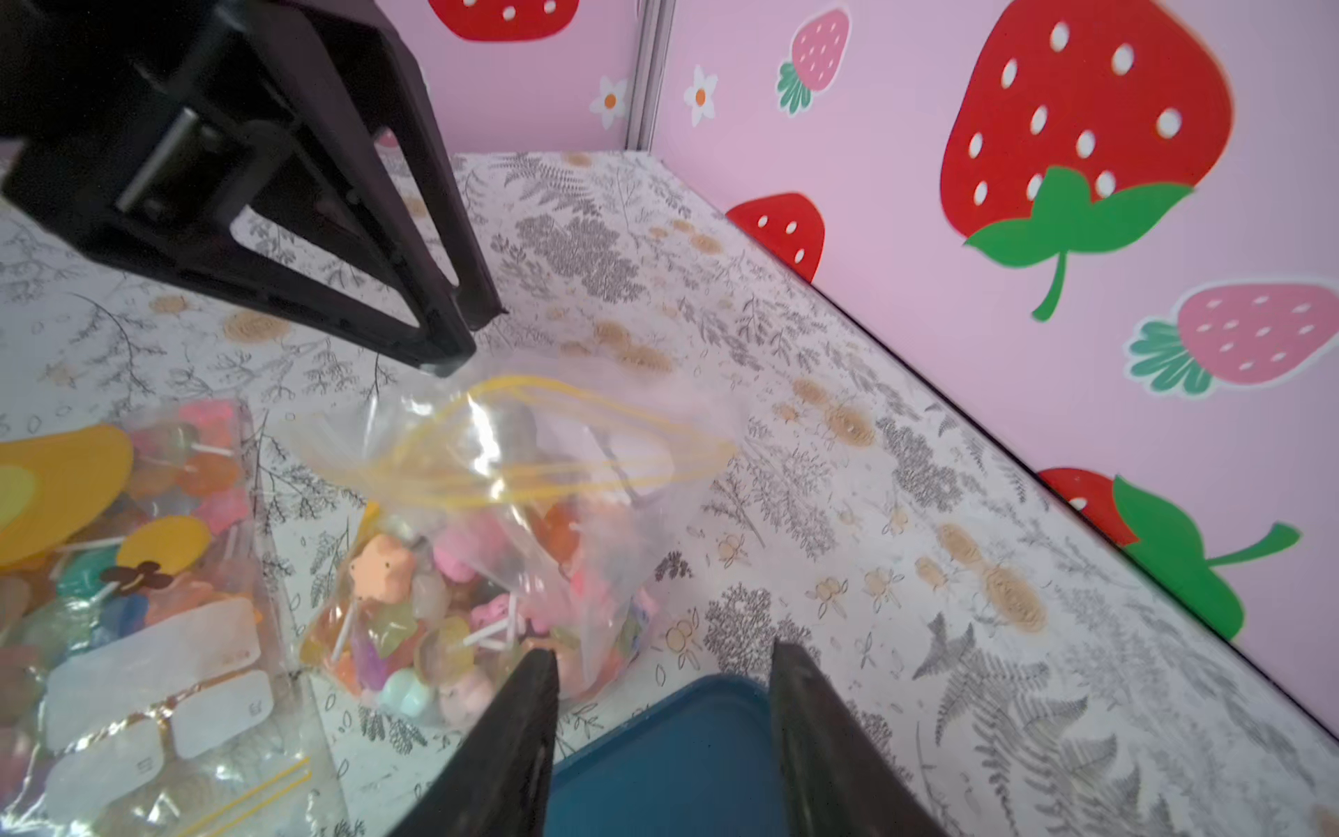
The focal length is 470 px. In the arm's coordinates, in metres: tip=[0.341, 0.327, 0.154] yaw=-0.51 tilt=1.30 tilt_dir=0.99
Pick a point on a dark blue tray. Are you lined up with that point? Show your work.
Dark blue tray: at (681, 774)
Going straight down, the gripper lands at: (584, 811)
Gap right in the image ≈ 0.038 m
Gap up in the image ≈ 0.013 m
Image right, in the arm's axes = (cos(yaw), sin(yaw)) = (cos(-0.51), sin(-0.51)) = (0.873, -0.488)
Image up, in the arm's axes = (-sin(yaw), cos(yaw)) = (0.488, 0.873)
Move = gap right × image right + gap up × image up = 0.038 × (0.873, -0.488) + 0.013 × (0.488, 0.873) = (0.040, -0.007) m
Target = tip + move = (0.341, 0.327) + (0.040, -0.007) = (0.381, 0.320) m
Length of the move = √(0.040² + (-0.007)²) = 0.041 m
Lined up (within 0.02 m)? 0.041 ≥ 0.02, so no
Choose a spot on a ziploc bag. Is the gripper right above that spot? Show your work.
Ziploc bag: at (160, 727)
Going straight down, the gripper lands at: (584, 811)
Gap right in the image ≈ -0.155 m
Gap up in the image ≈ 0.014 m
Image right, in the arm's axes = (cos(yaw), sin(yaw)) = (cos(-0.51), sin(-0.51)) = (0.873, -0.488)
Image up, in the arm's axes = (-sin(yaw), cos(yaw)) = (0.488, 0.873)
Move = gap right × image right + gap up × image up = -0.155 × (0.873, -0.488) + 0.014 × (0.488, 0.873) = (-0.128, 0.088) m
Target = tip + move = (0.341, 0.327) + (-0.128, 0.088) = (0.213, 0.415) m
Length of the move = √((-0.128)² + 0.088²) = 0.155 m
Lined up (within 0.02 m)? 0.155 ≥ 0.02, so no
